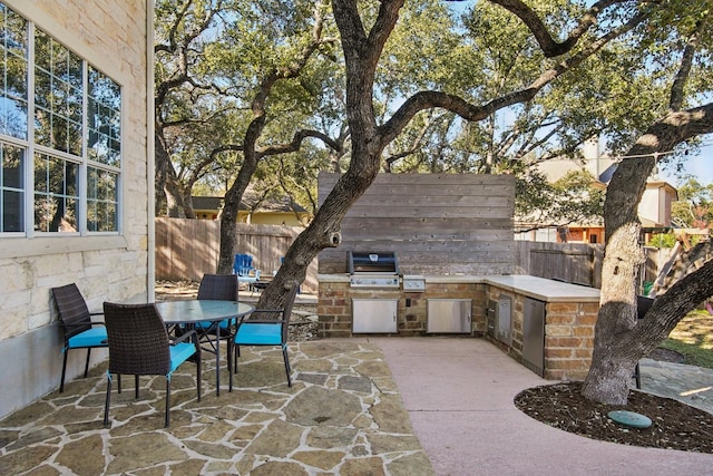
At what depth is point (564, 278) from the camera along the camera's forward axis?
9.34 m

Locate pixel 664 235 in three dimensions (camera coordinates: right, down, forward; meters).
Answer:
(7.06, -0.05, 10.43)

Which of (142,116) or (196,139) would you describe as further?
(196,139)

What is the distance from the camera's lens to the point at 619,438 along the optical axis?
320cm

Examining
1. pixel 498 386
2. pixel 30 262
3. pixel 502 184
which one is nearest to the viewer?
pixel 30 262

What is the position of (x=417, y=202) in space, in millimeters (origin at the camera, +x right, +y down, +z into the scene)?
(849, -498, 6363)

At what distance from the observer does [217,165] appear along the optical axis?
17.3 metres

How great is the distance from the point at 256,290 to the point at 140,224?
5822 millimetres

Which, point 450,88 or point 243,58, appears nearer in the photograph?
point 243,58

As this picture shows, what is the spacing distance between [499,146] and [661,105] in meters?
4.22

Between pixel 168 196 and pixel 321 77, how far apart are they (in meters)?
5.71

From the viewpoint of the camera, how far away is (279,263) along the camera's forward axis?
478 inches

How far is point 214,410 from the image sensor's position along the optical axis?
3.49 metres

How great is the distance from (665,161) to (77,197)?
383 inches

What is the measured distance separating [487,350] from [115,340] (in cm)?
406

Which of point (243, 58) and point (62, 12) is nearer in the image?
point (62, 12)

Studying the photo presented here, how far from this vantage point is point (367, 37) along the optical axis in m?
5.19

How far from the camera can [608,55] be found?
6.69 m

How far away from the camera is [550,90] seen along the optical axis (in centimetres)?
1074

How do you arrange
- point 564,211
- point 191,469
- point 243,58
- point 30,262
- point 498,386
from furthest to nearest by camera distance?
point 564,211
point 243,58
point 498,386
point 30,262
point 191,469

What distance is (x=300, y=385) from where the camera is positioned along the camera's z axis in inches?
162

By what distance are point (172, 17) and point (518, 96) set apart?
7284mm

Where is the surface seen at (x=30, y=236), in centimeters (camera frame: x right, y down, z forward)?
(-248, -1, 346)
